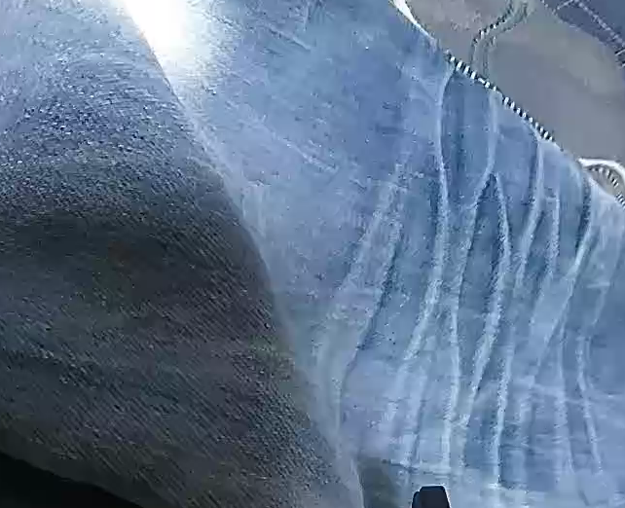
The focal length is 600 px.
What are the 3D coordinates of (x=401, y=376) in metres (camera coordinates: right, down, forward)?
(0.025, 0.034, 0.166)

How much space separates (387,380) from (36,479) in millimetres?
99

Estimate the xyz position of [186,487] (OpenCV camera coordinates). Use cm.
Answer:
(-2.1, 3.8, 9.2)

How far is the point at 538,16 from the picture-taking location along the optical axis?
33.0cm

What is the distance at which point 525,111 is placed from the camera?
270mm

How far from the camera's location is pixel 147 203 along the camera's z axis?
104 millimetres

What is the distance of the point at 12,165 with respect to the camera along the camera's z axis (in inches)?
3.74

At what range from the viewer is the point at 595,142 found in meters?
0.302

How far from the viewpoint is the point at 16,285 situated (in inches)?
3.69

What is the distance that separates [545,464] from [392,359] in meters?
0.076

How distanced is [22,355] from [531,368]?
0.167 metres

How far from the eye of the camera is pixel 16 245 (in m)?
0.095

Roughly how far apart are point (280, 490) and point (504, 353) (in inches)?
4.67

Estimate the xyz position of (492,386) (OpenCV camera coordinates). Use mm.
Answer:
(59, 43, 186)

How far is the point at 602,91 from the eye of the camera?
1.135 ft

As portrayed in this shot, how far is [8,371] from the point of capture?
3.55 inches
